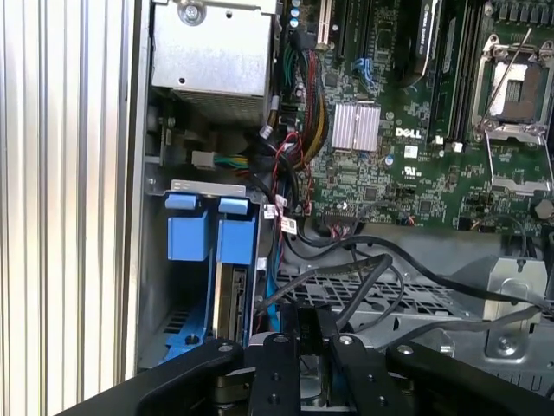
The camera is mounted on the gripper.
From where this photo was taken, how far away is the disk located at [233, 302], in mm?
roughly 219 mm
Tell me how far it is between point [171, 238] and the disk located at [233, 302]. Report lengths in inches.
roughly 2.2 in
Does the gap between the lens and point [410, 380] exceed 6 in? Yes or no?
no
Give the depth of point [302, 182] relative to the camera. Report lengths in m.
roughly 0.339 m
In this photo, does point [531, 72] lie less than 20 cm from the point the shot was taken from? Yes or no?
no
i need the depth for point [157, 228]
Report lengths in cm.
roughly 22.8 cm
